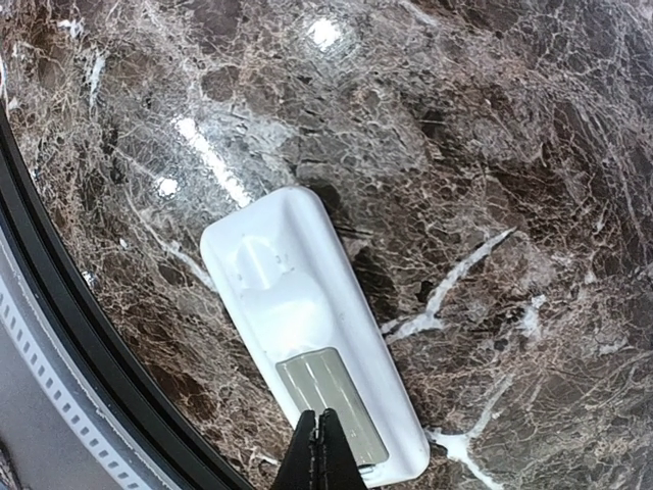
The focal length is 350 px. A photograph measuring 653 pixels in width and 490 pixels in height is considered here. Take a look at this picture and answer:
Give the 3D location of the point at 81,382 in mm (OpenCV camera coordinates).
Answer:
(-152, 87, 177)

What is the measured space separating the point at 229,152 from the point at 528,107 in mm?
115

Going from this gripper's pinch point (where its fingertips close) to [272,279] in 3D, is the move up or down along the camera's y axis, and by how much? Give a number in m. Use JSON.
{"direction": "up", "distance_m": 0.041}

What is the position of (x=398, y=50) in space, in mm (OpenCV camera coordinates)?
(29, -71, 111)

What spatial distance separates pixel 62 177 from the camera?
15.6cm

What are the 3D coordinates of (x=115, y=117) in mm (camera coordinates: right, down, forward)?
(-97, -61, 141)

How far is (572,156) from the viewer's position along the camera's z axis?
0.338 ft

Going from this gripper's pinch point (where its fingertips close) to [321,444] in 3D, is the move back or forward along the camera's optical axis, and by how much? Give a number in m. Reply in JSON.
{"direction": "back", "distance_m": 0.020}

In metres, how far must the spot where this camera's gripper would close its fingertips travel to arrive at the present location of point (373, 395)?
0.031

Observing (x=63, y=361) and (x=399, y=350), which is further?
(x=63, y=361)

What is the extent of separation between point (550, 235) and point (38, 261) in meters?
0.270

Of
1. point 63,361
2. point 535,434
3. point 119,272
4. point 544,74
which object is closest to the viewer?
point 544,74

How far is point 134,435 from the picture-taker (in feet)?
0.586

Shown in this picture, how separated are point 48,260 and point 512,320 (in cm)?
24.5

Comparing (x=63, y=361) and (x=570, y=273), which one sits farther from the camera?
(x=63, y=361)

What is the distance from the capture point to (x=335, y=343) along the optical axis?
114 mm

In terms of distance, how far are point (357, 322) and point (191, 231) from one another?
79 mm

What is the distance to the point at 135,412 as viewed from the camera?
0.572ft

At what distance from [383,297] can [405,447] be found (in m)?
0.062

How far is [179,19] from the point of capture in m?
0.126

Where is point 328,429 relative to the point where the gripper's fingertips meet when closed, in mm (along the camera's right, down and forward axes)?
(2, -6, -14)

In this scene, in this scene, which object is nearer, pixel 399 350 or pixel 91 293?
pixel 399 350

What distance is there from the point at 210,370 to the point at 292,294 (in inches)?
2.87

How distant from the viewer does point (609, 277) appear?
106 mm

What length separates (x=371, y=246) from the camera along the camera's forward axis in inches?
4.98

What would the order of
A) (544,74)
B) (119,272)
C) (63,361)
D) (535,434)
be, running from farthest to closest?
(63,361) → (119,272) → (535,434) → (544,74)

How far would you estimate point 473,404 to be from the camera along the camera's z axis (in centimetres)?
12.9
